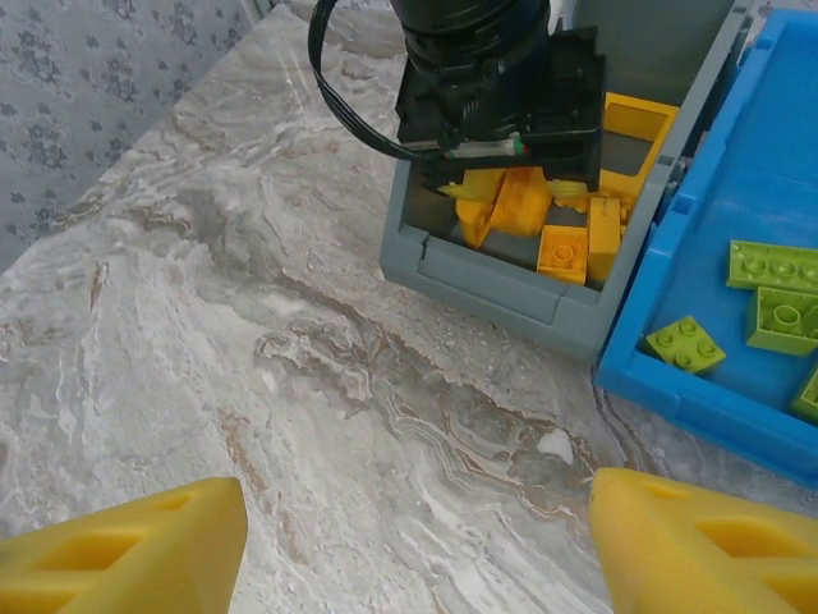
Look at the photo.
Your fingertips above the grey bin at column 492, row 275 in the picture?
No.
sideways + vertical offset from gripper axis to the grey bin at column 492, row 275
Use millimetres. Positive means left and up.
[-49, -39]
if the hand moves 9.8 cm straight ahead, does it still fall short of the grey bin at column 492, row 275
Yes.
